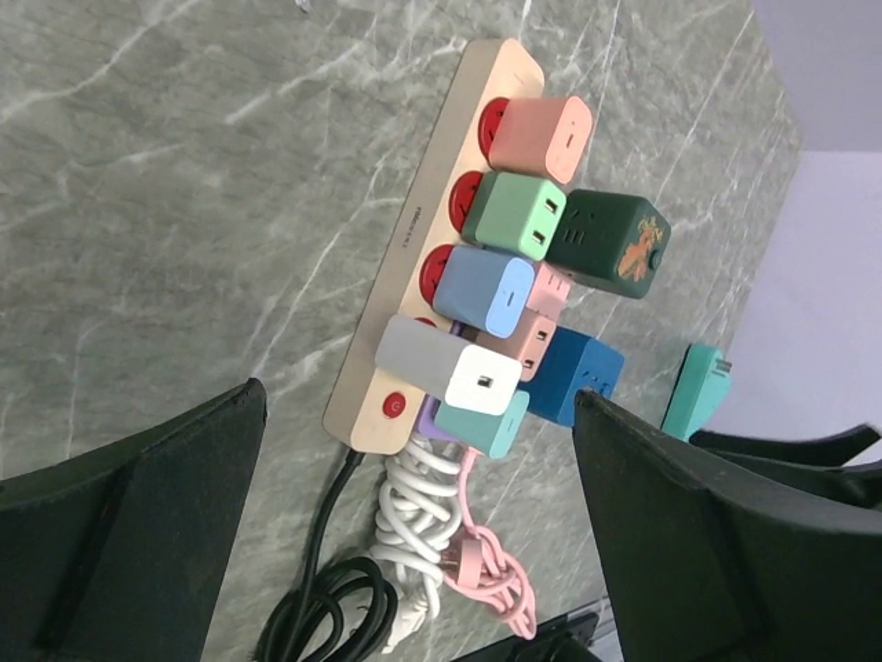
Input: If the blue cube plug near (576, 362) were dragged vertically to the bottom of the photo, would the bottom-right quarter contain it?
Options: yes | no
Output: yes
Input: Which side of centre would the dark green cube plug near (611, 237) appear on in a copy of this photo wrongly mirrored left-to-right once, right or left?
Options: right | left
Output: left
